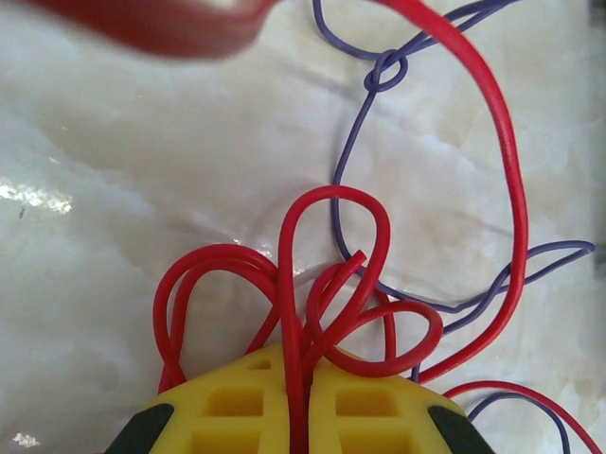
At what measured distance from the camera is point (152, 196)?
0.263ft

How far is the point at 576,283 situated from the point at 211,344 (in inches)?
4.92

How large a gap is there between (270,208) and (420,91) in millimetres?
53

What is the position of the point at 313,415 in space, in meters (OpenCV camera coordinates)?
(0.003, 0.030, 0.060)

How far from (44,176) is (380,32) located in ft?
0.28

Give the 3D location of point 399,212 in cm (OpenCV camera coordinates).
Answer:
(2.8, -0.5, 10.1)

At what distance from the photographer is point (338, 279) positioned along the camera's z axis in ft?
0.31

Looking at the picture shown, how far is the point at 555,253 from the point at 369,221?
7.3 cm

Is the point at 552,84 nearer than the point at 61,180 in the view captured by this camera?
No

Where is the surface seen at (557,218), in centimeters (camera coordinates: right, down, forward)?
(8.7, -0.4, 12.3)

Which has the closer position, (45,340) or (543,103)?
(45,340)

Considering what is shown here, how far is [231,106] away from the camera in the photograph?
8.4 cm

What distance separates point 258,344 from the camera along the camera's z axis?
0.290 ft

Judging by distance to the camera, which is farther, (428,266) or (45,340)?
(428,266)

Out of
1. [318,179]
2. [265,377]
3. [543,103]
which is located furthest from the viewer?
[543,103]

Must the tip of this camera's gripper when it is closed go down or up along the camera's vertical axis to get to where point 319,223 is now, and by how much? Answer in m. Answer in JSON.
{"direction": "up", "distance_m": 0.036}

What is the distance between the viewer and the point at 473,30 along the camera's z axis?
0.10m

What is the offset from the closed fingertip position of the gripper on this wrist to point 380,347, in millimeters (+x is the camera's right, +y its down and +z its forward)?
(22, -2, 8)

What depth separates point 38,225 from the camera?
0.240 ft

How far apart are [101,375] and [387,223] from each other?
7.0cm

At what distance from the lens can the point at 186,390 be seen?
6.8cm

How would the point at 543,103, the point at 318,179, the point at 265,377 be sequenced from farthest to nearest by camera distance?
1. the point at 543,103
2. the point at 318,179
3. the point at 265,377

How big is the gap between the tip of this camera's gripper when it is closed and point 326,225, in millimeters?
36

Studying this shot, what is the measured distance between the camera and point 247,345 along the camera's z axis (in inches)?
3.52

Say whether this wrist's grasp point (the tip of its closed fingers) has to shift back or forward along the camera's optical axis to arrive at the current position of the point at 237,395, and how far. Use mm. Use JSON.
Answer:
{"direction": "back", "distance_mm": 23}

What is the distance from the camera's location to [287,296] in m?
0.07
